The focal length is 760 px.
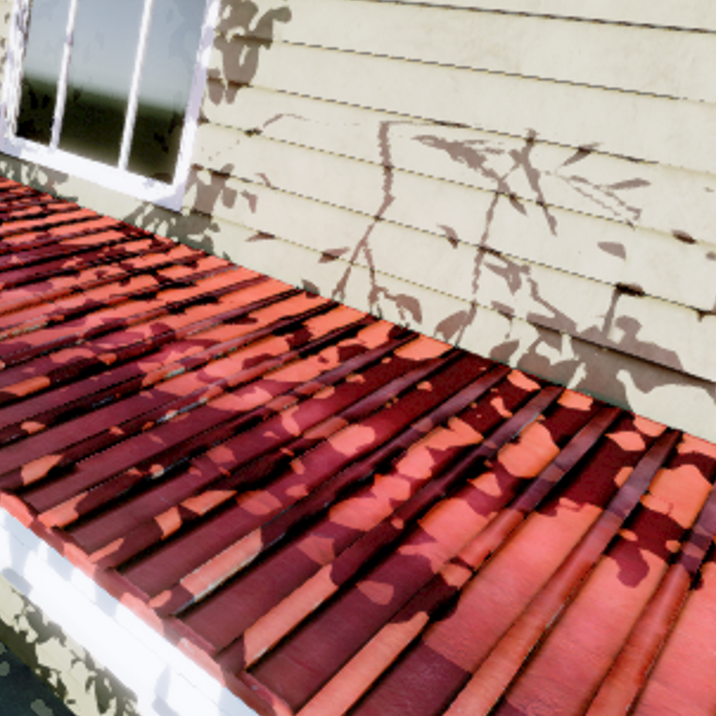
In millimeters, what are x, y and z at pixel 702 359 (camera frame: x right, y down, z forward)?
(1305, -5, 3050)

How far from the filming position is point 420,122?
357 cm

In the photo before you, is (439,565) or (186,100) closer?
(439,565)

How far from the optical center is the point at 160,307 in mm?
3536

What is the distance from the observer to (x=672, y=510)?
2612 millimetres

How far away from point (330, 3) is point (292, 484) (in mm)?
2562

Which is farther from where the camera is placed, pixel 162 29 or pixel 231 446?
pixel 162 29

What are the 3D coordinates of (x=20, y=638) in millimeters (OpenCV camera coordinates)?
(-2634, 2162, 5750)

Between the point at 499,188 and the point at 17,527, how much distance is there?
238cm

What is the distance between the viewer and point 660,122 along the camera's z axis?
3040 mm

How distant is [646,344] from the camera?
3149mm

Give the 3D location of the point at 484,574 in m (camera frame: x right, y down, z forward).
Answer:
(0.34, 0.60, 2.20)

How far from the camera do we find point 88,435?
2535mm

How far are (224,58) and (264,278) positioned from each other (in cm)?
128

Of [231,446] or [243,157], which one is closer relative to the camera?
[231,446]

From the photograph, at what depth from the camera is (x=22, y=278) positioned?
3.63 m

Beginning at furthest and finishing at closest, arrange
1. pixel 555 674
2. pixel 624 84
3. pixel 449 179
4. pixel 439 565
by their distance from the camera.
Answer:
pixel 449 179
pixel 624 84
pixel 439 565
pixel 555 674

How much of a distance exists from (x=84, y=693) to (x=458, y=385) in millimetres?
3931

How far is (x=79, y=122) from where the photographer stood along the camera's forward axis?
492 centimetres

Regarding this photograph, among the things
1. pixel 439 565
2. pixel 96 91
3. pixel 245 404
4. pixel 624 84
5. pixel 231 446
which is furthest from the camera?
pixel 96 91

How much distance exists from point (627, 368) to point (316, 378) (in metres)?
1.26

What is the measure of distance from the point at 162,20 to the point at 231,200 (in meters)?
1.27

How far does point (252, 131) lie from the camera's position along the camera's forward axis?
408 cm
